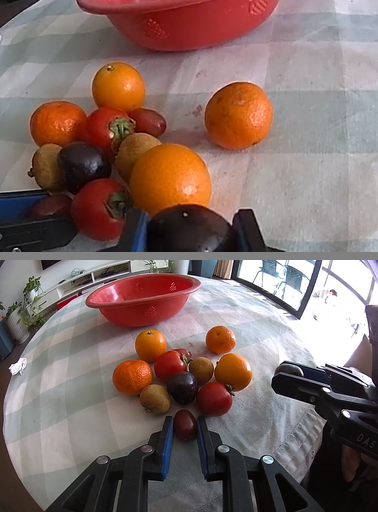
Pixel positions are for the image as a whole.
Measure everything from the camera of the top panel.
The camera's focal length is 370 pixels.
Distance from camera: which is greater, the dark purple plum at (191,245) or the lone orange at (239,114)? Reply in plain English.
Out of the dark purple plum at (191,245) and the lone orange at (239,114), the one further from the camera is the lone orange.
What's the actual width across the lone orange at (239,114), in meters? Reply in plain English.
The lone orange at (239,114) is roughly 0.04 m across.
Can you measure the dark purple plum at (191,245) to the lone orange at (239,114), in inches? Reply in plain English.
distance from the dark purple plum at (191,245) to the lone orange at (239,114) is roughly 4 in
